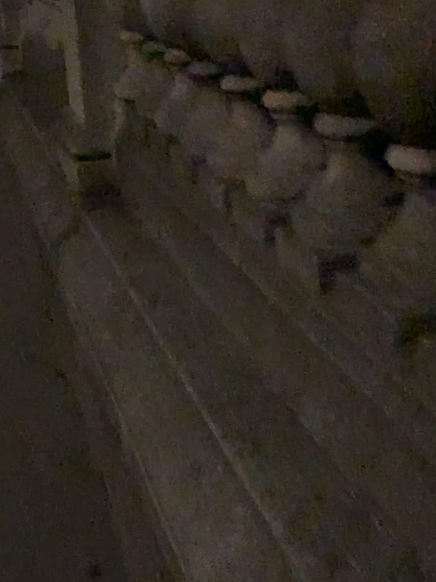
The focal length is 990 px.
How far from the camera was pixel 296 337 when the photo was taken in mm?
1516

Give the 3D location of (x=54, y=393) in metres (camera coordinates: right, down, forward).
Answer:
(-0.47, 0.29, 2.80)

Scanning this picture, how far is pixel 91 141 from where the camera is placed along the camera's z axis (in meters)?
2.90

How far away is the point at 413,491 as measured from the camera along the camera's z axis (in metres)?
1.12

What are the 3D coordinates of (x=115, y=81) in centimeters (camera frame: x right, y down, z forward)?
(-28, -57, 276)

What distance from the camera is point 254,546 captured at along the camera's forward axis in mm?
1303

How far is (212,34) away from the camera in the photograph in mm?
1921

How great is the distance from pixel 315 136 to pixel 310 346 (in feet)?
1.17

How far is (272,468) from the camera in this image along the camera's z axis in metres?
1.41

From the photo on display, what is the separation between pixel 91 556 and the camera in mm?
2105

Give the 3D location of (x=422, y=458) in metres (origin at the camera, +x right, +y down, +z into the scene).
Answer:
(0.22, 0.18, 1.10)

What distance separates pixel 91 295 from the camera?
246 cm

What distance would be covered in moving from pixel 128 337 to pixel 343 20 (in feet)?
3.27

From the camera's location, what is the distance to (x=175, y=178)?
232 centimetres
